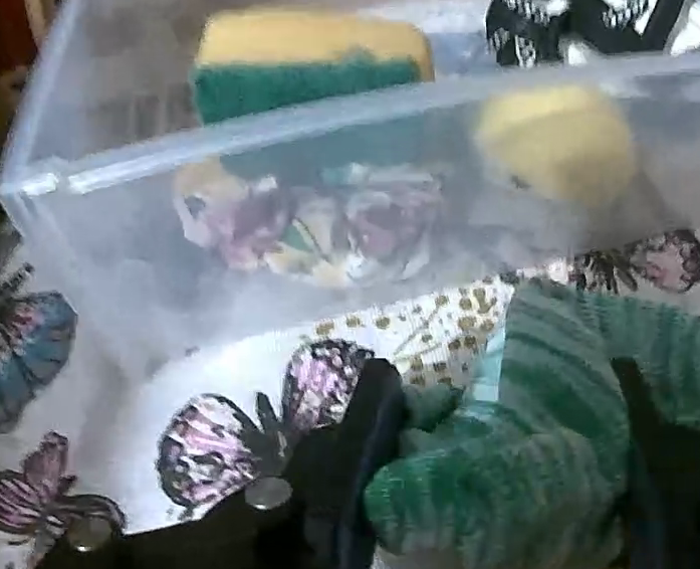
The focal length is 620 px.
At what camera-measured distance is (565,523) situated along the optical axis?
0.288 feet

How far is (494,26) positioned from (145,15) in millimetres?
143

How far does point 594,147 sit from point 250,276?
88mm

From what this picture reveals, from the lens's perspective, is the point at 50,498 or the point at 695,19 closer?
the point at 50,498

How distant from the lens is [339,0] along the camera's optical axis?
261mm

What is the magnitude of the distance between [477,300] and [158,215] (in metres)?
0.092

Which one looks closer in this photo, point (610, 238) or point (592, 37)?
point (610, 238)

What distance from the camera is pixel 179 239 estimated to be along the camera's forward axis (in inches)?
5.09

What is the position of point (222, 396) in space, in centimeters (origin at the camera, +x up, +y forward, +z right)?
(-2.9, 15.9, -3.4)

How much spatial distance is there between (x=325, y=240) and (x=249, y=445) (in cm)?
5.5

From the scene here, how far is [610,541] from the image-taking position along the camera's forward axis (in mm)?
94

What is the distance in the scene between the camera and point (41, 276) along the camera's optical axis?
0.618ft

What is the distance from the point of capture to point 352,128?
0.114 meters

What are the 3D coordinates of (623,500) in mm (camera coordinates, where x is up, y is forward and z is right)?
(-36, 89, 42)

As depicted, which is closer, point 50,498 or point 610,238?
point 50,498

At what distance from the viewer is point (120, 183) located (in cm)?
11.1

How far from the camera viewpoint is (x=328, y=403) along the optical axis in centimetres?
15.7

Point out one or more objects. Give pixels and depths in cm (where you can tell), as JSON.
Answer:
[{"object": "yellow-green sponge", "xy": [311, 60], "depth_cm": 15.0}, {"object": "floral cloth", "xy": [311, 226], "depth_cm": 13.7}, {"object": "green knitted roll", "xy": [553, 446], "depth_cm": 9.0}, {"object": "yellow ball", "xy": [553, 145], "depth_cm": 13.2}, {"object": "clear plastic bin", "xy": [401, 115]}]
